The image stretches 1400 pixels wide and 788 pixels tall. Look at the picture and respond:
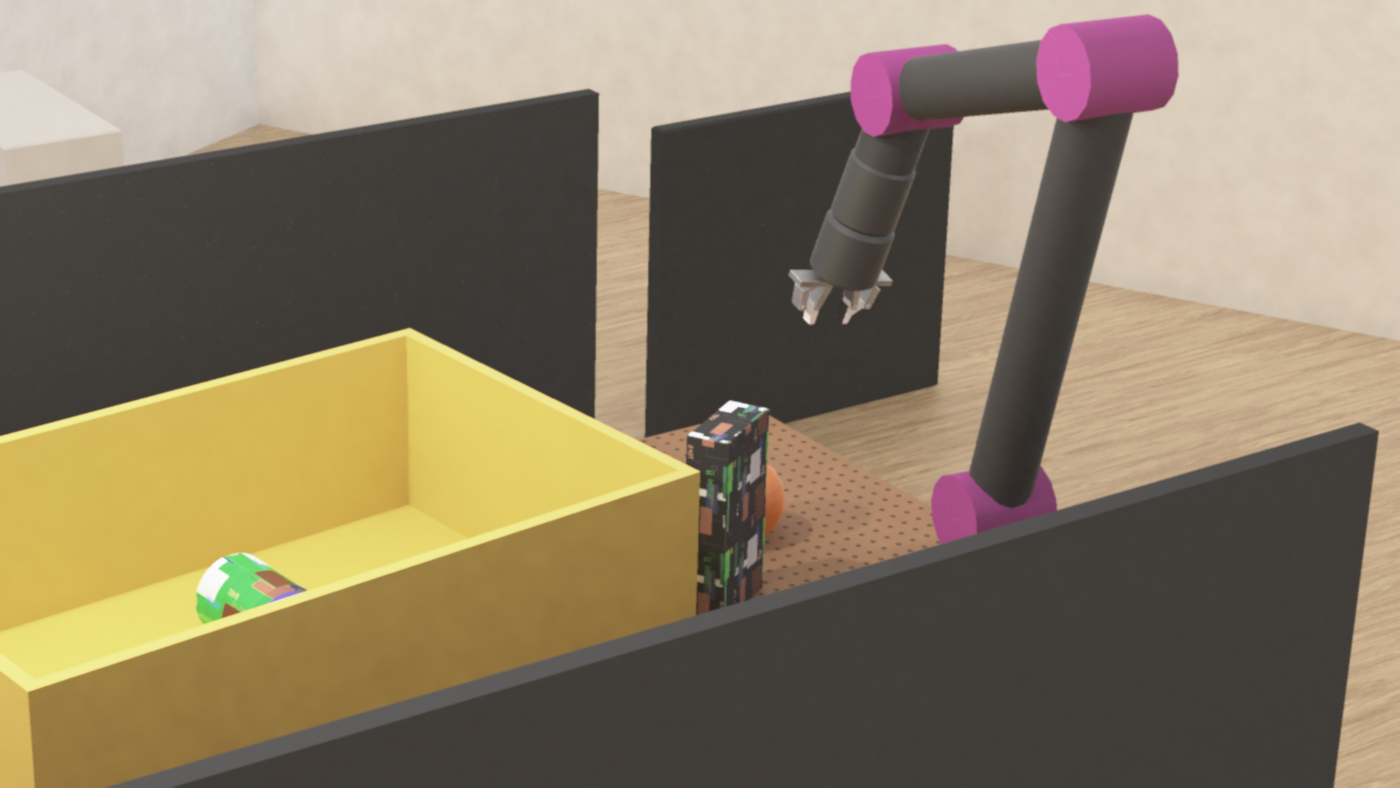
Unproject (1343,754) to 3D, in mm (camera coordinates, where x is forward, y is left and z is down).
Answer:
(3970, -896, 502)

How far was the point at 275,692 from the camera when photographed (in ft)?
6.787

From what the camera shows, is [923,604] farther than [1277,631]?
No

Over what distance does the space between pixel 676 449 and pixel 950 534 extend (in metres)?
0.463

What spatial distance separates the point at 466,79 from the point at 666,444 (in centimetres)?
360.5

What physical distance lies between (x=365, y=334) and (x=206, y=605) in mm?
657

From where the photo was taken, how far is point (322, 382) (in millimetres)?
2507

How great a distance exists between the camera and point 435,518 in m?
2.588

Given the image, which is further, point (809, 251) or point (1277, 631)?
point (809, 251)

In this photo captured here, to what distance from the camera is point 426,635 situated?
2.150 m

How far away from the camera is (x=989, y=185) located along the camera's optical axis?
5.763 metres

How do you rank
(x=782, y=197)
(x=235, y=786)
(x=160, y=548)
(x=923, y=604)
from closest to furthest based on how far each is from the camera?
1. (x=235, y=786)
2. (x=923, y=604)
3. (x=160, y=548)
4. (x=782, y=197)

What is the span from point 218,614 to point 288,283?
62.2cm

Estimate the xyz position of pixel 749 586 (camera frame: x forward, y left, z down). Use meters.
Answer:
(2.451, -0.043, 0.165)

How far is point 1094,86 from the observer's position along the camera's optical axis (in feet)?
6.827

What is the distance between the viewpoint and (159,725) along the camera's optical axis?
2008 mm

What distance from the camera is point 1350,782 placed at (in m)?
3.898
